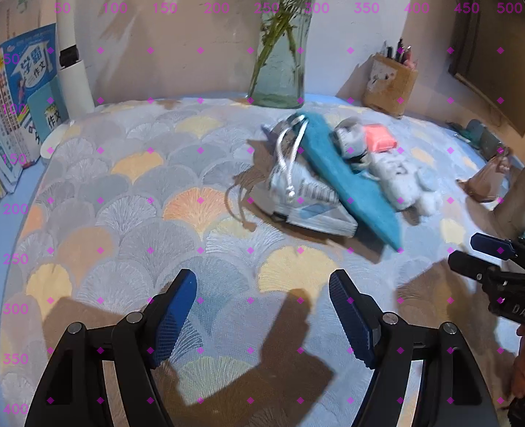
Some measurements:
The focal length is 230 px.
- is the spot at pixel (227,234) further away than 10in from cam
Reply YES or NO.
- NO
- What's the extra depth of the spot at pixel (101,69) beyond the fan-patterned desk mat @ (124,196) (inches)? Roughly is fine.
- 3in
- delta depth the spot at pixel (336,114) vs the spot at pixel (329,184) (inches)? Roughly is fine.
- 6in
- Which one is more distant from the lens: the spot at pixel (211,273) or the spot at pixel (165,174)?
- The spot at pixel (165,174)
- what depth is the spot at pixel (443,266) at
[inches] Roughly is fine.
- 6in
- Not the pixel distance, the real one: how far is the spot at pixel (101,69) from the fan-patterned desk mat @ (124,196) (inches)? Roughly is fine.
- 12in
